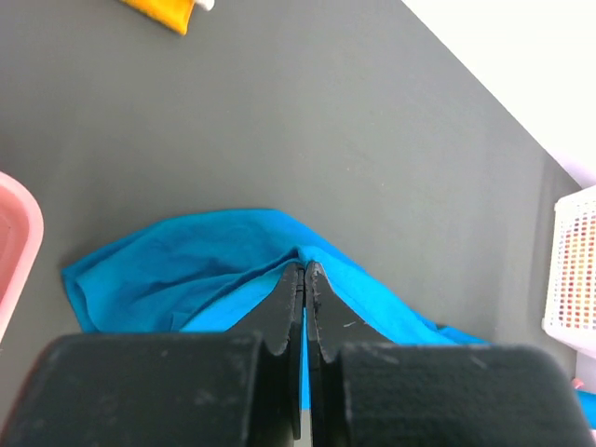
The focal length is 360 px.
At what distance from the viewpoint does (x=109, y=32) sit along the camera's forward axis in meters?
0.27

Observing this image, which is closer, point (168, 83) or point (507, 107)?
point (168, 83)

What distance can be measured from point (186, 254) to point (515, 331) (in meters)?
0.58

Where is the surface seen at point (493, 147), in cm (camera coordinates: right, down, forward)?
(31.6, -12.7, 59.9)

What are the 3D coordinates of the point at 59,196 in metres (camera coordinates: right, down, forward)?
(-0.167, -0.019, 0.247)

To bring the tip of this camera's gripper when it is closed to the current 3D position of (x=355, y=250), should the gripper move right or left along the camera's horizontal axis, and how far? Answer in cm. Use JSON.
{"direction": "right", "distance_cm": 5.7}

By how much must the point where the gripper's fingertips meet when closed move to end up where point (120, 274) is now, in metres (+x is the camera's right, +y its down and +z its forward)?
(-0.125, 0.015, 0.097)

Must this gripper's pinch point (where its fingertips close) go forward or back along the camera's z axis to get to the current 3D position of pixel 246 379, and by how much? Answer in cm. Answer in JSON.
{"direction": "back", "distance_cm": 11.5}

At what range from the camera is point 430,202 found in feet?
1.61

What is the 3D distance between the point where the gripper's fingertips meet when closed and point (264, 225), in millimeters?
185

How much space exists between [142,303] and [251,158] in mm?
155

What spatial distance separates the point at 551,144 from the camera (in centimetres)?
70.9

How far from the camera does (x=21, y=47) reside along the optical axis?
0.24 m

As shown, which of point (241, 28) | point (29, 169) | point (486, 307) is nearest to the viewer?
point (29, 169)

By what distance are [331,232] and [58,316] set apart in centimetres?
24.9

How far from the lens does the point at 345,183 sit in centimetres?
40.2

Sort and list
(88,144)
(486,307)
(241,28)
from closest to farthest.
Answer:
(88,144)
(241,28)
(486,307)

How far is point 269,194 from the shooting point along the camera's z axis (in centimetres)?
34.5

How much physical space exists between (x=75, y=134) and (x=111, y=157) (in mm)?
27

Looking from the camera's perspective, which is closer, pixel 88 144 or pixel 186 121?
pixel 88 144

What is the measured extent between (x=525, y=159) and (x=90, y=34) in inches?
27.56

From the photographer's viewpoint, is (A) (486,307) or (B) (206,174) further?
(A) (486,307)

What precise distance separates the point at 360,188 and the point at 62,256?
0.961 ft

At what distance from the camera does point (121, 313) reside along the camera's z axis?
25.5 cm

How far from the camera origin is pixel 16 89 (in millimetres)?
236

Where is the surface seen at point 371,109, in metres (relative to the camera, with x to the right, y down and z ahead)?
(0.081, -0.137, 0.433)

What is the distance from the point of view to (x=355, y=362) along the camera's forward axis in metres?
0.03
